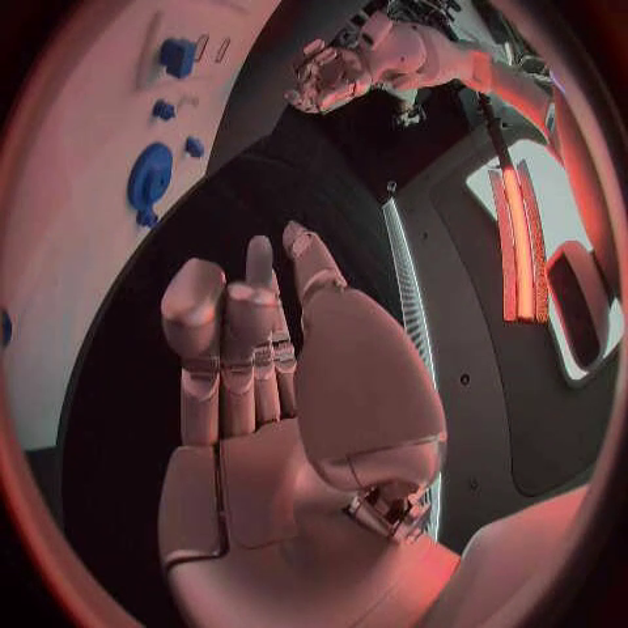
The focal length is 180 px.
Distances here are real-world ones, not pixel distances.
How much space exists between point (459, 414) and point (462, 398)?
10.3cm

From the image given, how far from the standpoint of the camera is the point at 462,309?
123.7 cm

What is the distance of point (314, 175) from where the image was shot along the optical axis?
1.363 metres

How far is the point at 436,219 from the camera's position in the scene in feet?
5.516

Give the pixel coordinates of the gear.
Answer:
(149, 175)

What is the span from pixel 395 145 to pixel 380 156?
26.5 centimetres

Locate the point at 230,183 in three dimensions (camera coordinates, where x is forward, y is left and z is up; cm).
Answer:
(78.1, 41.4, 54.9)

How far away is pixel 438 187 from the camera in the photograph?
5.622 feet

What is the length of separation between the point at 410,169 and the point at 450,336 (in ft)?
6.669

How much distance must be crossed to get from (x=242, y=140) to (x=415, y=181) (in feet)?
8.951

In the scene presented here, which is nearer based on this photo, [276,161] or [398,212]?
[276,161]

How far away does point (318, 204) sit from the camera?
125.6 centimetres

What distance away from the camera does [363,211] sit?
1.809 metres

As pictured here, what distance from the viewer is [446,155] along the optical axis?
167.6 cm

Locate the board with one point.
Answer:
(66, 223)

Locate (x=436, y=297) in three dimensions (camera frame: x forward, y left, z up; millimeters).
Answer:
(1471, -1252, 126)

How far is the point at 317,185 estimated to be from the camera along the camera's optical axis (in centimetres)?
133.8

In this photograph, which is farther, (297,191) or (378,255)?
(378,255)

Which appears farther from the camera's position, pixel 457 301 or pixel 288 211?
pixel 457 301
